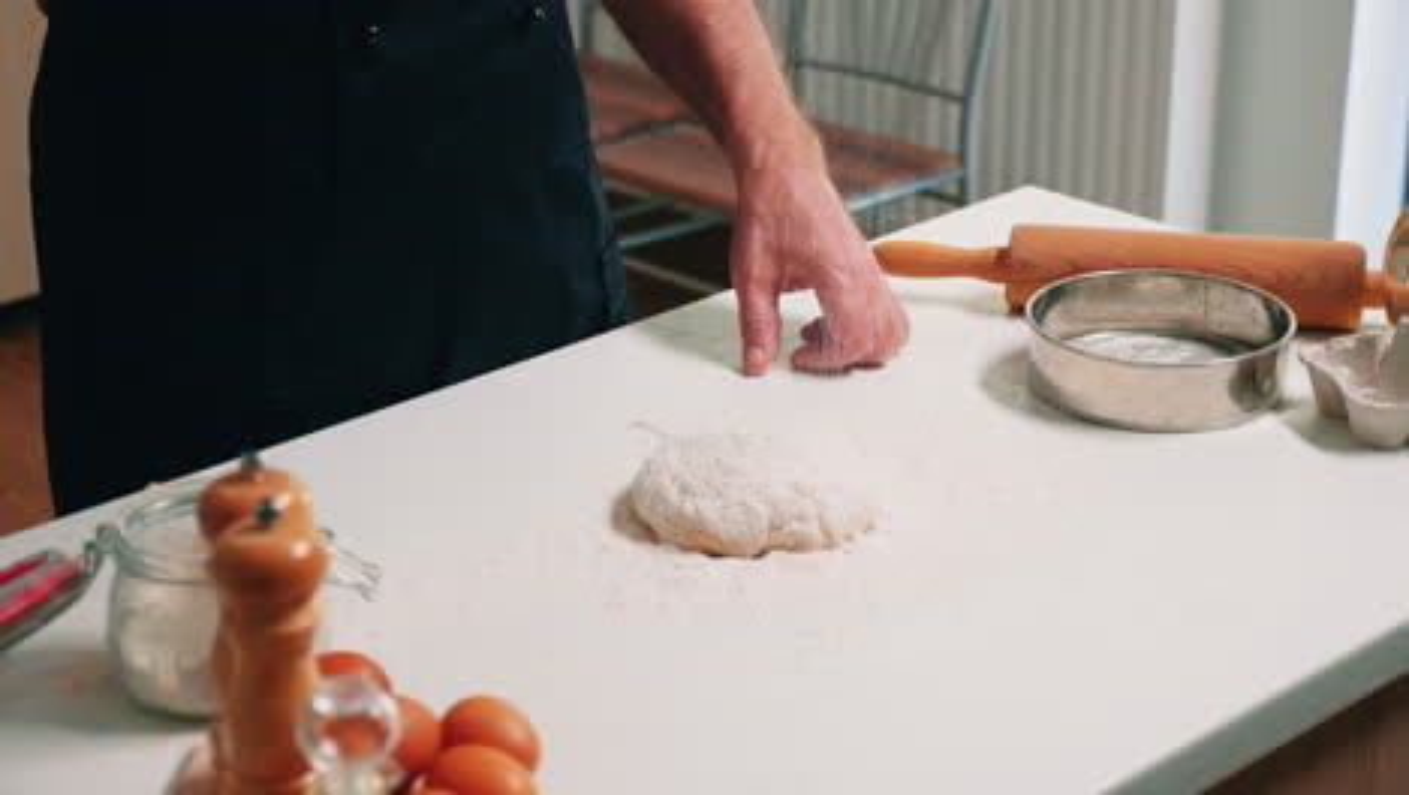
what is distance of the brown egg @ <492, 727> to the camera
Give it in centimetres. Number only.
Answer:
146.9
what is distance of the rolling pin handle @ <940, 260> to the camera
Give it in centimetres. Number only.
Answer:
215.2
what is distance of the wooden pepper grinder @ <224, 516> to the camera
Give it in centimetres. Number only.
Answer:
140.2
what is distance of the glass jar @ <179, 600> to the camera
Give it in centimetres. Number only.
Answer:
155.1
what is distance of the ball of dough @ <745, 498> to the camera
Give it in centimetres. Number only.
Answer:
176.1
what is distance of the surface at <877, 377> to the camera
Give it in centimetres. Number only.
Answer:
202.8
